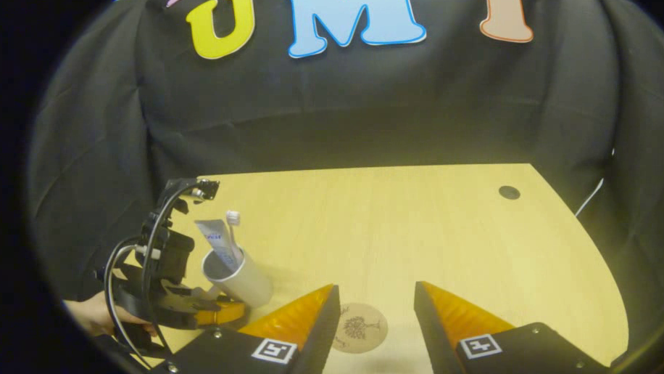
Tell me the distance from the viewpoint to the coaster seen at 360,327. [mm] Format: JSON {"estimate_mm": 258}
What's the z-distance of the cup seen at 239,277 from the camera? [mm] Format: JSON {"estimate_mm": 269}
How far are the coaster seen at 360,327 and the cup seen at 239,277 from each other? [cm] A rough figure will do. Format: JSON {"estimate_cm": 18}
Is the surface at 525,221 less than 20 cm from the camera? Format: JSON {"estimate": false}
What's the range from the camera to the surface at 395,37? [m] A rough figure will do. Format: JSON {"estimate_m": 0.43}
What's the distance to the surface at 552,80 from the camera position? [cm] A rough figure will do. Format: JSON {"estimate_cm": 31}
